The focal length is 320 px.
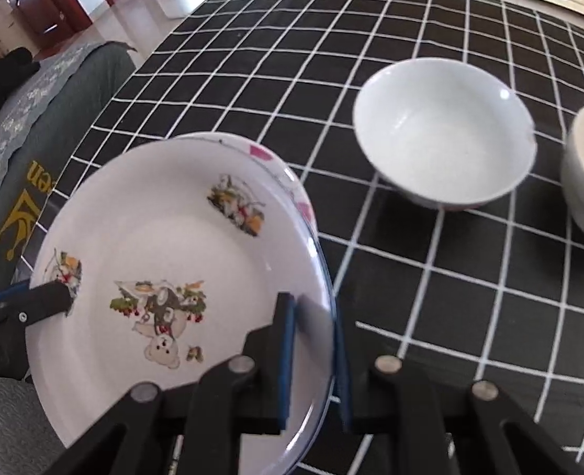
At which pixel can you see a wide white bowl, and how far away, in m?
(442, 131), 0.197 m

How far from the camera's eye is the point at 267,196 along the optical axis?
5.24 inches

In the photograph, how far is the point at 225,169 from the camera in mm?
143

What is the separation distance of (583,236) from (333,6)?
371mm

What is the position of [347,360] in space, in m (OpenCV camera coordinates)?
(0.015, 0.035, 0.084)

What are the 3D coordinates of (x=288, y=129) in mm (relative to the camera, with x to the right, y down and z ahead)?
(-3, -88, 251)

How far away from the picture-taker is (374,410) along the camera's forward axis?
0.068m

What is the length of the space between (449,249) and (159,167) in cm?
17.7

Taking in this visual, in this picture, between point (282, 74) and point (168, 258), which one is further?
point (282, 74)

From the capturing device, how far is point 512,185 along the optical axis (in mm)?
133

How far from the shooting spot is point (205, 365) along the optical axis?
0.138 m

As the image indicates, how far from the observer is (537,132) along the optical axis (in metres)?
0.197

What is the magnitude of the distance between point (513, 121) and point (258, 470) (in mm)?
227

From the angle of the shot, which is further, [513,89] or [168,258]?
[513,89]

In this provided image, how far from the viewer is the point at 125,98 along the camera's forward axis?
0.338m

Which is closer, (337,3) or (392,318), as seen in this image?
(392,318)

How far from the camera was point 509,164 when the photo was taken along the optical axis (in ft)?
0.503

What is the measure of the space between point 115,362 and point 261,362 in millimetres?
117
